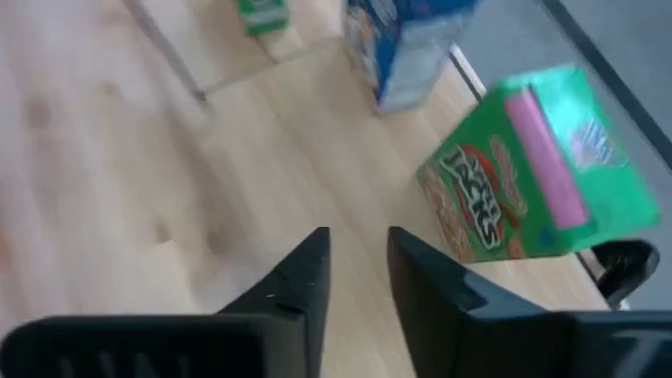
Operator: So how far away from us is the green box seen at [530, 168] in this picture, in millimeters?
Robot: 134 mm.
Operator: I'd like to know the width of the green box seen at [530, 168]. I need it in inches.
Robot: 2.8 in.
